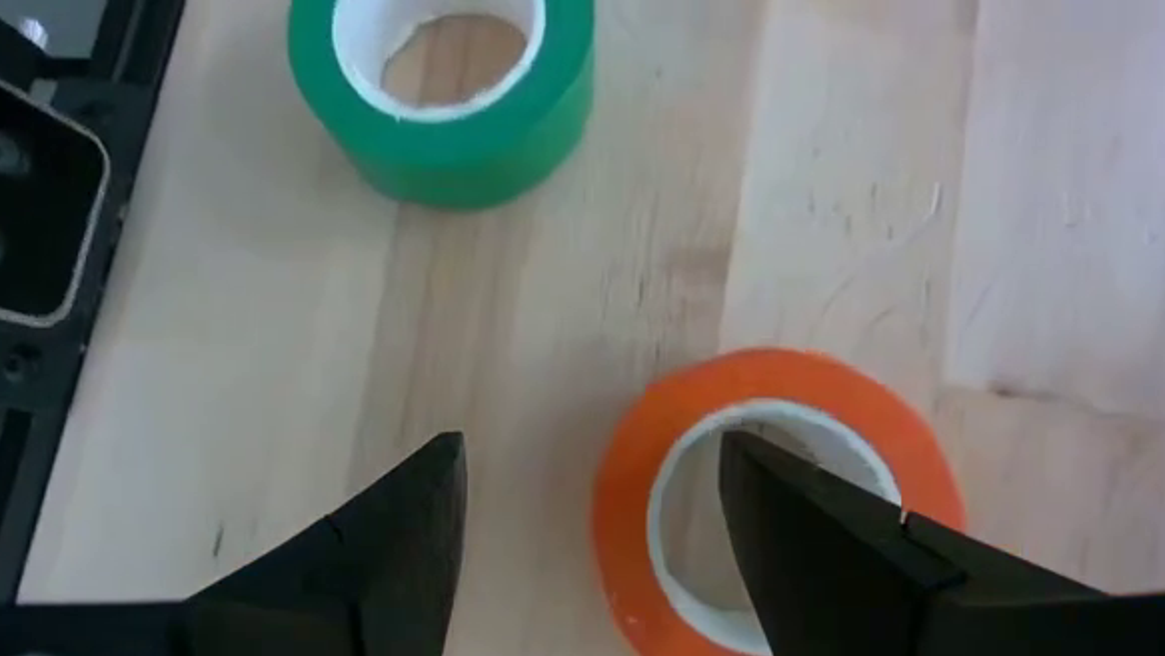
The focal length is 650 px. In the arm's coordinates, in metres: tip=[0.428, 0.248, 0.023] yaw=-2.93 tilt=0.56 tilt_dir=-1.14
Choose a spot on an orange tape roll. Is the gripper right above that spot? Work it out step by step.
Orange tape roll: pixel (636, 513)
Spot straight below the gripper: (612, 472)
Offset right in the image: about 0.005 m
Offset up in the image: about -0.007 m
Image right, in the arm's axes = (cos(yaw), sin(yaw)) = (cos(-2.93), sin(-2.93)) = (-0.978, -0.210)
Image up, in the arm's axes = (-sin(yaw), cos(yaw)) = (0.210, -0.978)
Move = offset right * image right + offset up * image up = 0.005 * (-0.978, -0.210) + (-0.007) * (0.210, -0.978) = (-0.006, 0.006) m
New position = tip + move = (0.428, 0.248) + (-0.006, 0.006) = (0.422, 0.254) m
Length of the move = sqrt((-0.006)^2 + 0.006^2) = 0.008 m
Lined up (within 0.02 m)? 0.008 < 0.02, so yes
